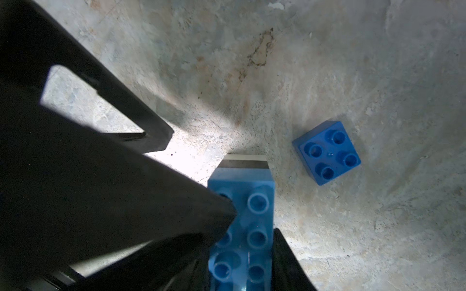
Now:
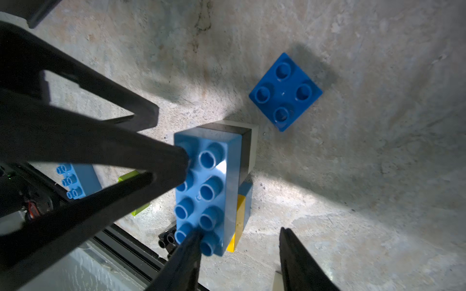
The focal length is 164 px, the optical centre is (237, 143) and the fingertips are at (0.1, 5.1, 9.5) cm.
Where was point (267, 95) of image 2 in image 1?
[320, 153]
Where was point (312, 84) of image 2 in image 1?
[356, 154]
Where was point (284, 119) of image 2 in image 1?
[330, 177]
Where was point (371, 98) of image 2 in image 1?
[380, 170]
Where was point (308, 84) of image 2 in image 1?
[355, 154]
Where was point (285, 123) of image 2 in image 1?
[328, 180]
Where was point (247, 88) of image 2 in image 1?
[285, 133]
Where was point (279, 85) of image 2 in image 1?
[331, 147]
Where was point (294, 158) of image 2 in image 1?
[311, 205]
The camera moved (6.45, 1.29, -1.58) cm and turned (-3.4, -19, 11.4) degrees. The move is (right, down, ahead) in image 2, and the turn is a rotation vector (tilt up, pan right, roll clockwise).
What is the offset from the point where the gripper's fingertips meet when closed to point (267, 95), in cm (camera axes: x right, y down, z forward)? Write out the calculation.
Match in image 1: (320, 153)
Lens distortion: small
With the camera's turn undone = (320, 153) rotated by (3.4, 19, -11.4) degrees = (405, 117)
Parallax in x = 405 - 267 = 138 px
Pixels from centre = 405 - 237 = 168 px
Depth = (focal length * move right - pixels from centre * move ahead) / parallax = (164 * 6.45 - 168 * (-1.58)) / 138 = (1057.8 - (-265.44)) / 138 = 1323.24 / 138 = 9.6 cm
Right of the camera ≈ 1.8 cm
Down from the camera ≈ -2.6 cm
From the fingertips = (right, down, depth) - fingertips = (1.8, -2.6, 9.6) - (0.1, 5.1, 9.5) = (1.7, -7.7, 0.1) cm
Between the fingers? no
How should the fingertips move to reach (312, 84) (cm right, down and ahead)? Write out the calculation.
Match in image 1: (356, 154)
Lens distortion: small
With the camera's turn undone = (356, 154) rotated by (3.4, 19, -11.4) degrees = (470, 106)
Parallax in x = 470 - 312 = 158 px
Pixels from centre = 470 - 237 = 233 px
Depth = (focal length * move right - pixels from centre * move ahead) / parallax = (164 * 6.45 - 233 * (-1.58)) / 158 = (1057.8 - (-368.14)) / 158 = 1425.94 / 158 = 9.0 cm
Right of the camera ≈ 4.1 cm
Down from the camera ≈ -3.1 cm
From the fingertips = (right, down, depth) - fingertips = (4.1, -3.1, 9.0) - (0.1, 5.1, 9.5) = (4.0, -8.2, -0.5) cm
Between the fingers? no
